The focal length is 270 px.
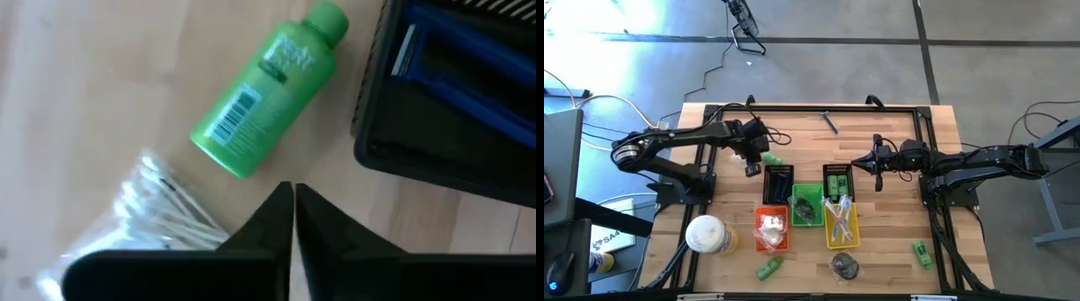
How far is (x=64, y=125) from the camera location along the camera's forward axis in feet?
0.500

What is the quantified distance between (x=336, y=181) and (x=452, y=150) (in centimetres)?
7.1

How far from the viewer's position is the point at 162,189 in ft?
0.477

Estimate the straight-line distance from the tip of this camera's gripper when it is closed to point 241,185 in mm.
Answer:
56

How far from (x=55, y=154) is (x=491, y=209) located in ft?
0.859

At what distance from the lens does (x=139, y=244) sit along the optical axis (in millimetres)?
136

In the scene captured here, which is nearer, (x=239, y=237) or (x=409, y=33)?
(x=239, y=237)

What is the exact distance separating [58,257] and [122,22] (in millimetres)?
141

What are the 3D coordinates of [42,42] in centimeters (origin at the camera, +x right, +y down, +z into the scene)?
(-12.6, -6.2, 14.9)

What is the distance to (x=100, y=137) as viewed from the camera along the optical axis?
0.504ft

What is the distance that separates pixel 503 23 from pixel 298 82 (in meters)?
0.127

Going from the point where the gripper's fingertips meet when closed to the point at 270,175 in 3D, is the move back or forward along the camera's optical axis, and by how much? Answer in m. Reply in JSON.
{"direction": "forward", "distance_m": 0.049}

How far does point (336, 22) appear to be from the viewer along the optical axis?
13.3cm

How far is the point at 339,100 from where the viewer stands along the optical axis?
0.158 metres

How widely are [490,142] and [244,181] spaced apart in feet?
0.483

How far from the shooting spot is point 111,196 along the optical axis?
156 mm

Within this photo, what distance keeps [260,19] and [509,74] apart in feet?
0.469

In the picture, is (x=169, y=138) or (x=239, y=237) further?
(x=169, y=138)

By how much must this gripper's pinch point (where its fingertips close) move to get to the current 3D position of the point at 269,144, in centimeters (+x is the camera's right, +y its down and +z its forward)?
(-1.0, -2.3, 2.9)

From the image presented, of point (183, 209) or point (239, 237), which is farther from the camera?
point (183, 209)

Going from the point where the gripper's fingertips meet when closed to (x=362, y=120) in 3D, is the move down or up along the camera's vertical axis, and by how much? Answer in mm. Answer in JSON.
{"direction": "up", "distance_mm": 32}

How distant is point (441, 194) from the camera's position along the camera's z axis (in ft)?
0.538

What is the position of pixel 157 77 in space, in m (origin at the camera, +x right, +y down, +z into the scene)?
(-0.063, -0.042, 0.153)

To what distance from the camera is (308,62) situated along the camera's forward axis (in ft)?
0.432

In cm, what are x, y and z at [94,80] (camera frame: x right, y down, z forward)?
(-9.9, -4.1, 15.2)
